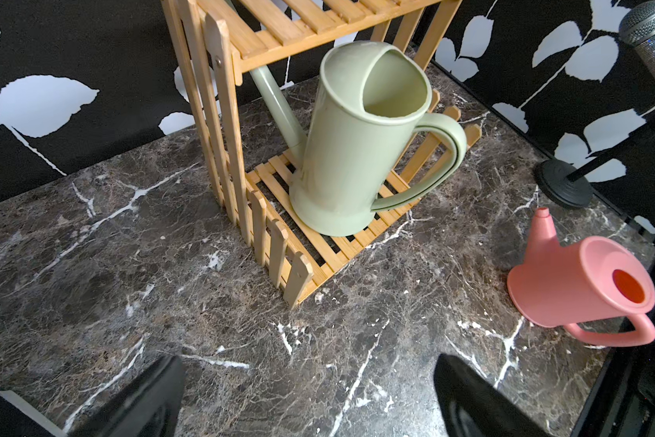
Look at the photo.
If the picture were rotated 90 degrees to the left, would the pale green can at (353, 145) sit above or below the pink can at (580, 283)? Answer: below
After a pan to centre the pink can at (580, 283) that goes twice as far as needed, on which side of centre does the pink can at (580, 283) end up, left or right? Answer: left
